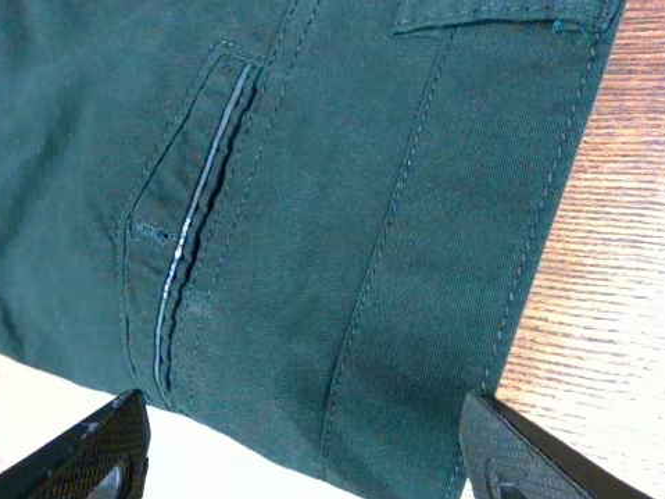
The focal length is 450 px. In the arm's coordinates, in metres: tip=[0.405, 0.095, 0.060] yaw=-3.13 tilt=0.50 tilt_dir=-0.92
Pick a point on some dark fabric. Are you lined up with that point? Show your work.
Dark fabric: at (293, 293)
Going straight down, the gripper lands at: (347, 373)
Gap right in the picture: about -0.017 m
Gap up in the picture: about 0.020 m
Picture right, in the arm's axes = (cos(yaw), sin(yaw)) = (cos(-3.13), sin(-3.13)) = (-1.000, -0.012)
Picture up, in the arm's axes = (-sin(yaw), cos(yaw)) = (0.012, -1.000)
Move = gap right * picture right + gap up * picture up = -0.017 * (-1.000, -0.012) + 0.020 * (0.012, -1.000) = (0.017, -0.020) m
Goal = tip + move = (0.405, 0.095) + (0.017, -0.020) = (0.422, 0.075) m
Distance to move = sqrt(0.017^2 + (-0.020)^2) = 0.026 m
Lined up (within 0.02 m)? 0.026 >= 0.02, so no
